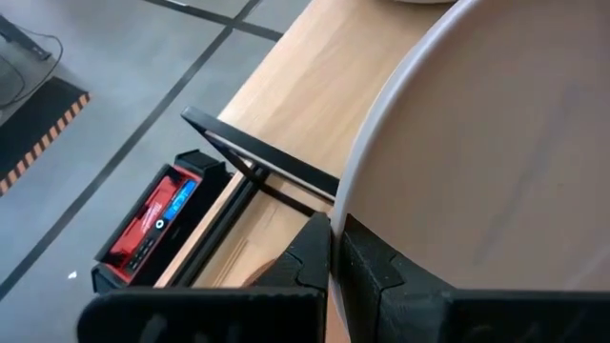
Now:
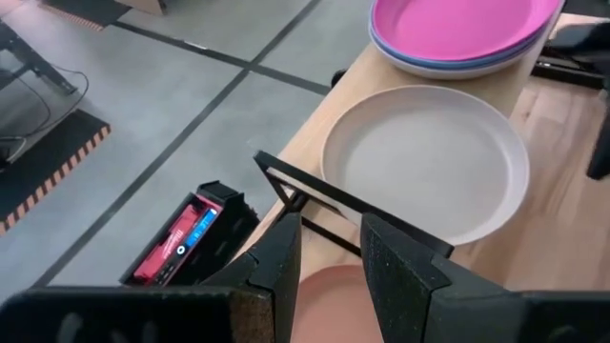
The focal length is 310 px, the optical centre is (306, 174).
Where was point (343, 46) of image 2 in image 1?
out of view
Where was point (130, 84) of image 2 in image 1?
[106, 47]
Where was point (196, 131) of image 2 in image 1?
[179, 97]
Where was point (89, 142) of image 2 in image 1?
[67, 112]
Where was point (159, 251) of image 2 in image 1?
[137, 225]
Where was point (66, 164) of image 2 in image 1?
[45, 136]
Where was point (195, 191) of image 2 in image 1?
[173, 162]
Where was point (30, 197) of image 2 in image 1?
[12, 172]
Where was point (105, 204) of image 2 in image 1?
[89, 177]
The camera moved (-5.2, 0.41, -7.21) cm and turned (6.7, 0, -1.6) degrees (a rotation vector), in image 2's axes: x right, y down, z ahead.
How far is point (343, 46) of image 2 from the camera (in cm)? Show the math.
Match in image 1: out of view, so can't triangulate
Estimated depth ~ 206.7 cm
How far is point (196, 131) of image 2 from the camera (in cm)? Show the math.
Match in image 1: (179, 97)
Lens distortion: small
Without the rotation = (179, 97) rotated by (-6.7, 0, 1.6) degrees = (183, 131)
Parallax in x = 183 - 196 = -13 px
Pixels from centre = 183 - 306 = -123 px
Depth = (focal length * move right - pixels from centre * move ahead) / parallax = (310 * (-5.2) - (-123) * (-7.21)) / (-13) = (-1612 - 886.83) / (-13) = -2498.83 / (-13) = 192.2 cm
